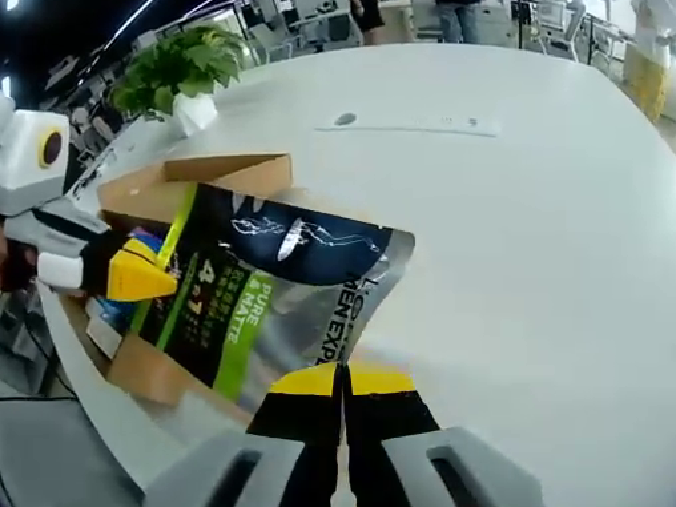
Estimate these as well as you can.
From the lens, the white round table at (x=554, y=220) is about 0.229 metres away.
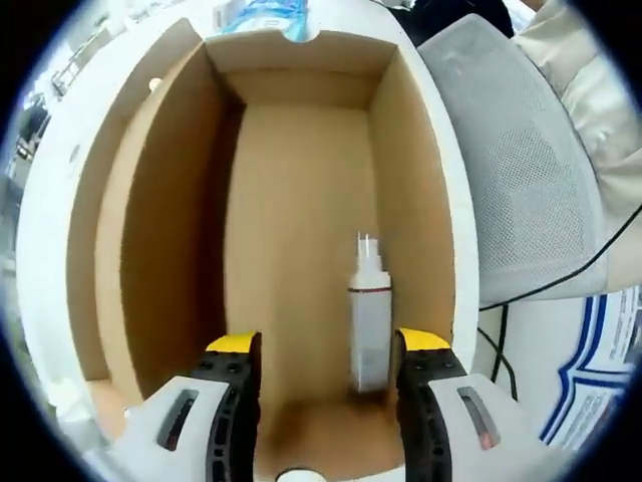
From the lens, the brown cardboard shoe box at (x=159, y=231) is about 0.092 metres away.
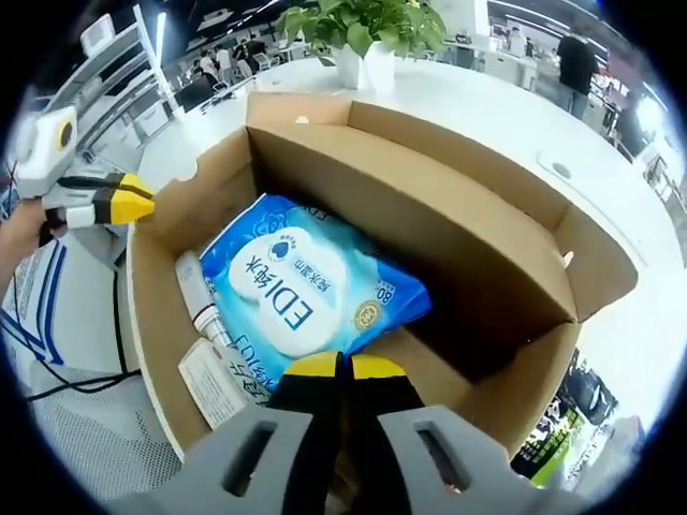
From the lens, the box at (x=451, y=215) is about 0.089 metres away.
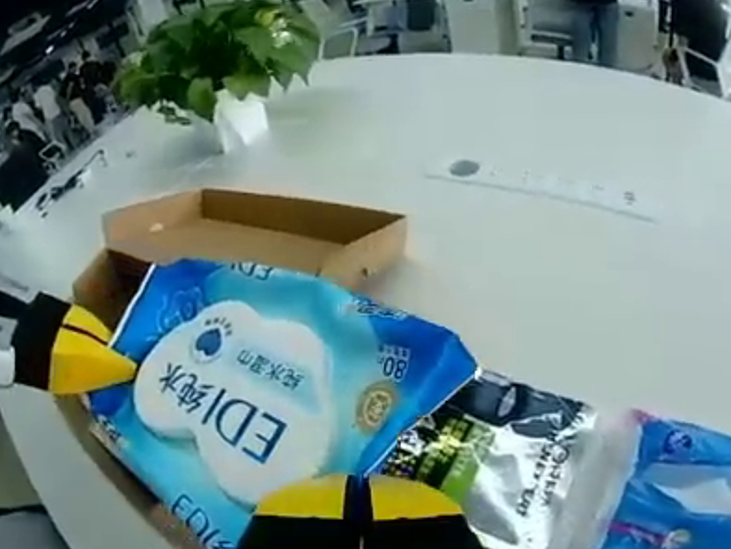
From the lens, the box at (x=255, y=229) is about 0.447 metres away.
